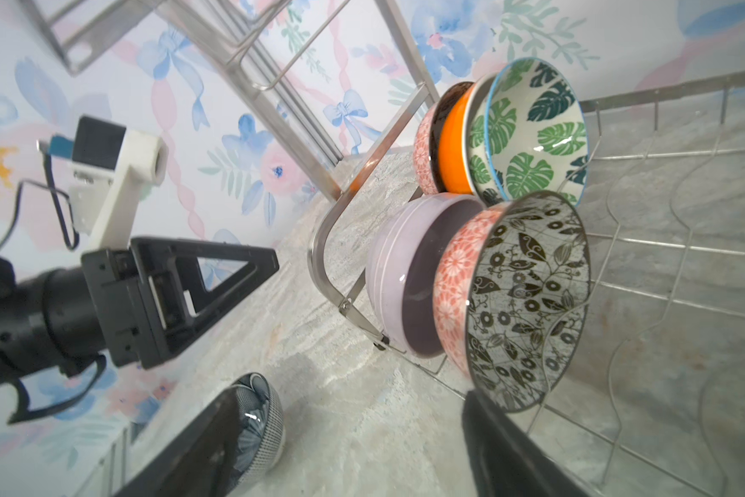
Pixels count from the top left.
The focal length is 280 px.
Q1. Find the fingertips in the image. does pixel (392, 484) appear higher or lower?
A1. lower

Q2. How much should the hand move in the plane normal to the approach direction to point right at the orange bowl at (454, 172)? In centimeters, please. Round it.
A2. 8 centimeters right; 3 centimeters up

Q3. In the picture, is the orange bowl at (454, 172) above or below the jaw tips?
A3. above

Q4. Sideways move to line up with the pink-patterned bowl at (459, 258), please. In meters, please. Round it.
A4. 0.06 meters right

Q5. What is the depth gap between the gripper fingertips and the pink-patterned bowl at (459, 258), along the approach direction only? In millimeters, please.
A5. 65 millimeters

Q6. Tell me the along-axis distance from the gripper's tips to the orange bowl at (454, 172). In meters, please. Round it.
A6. 0.16 meters

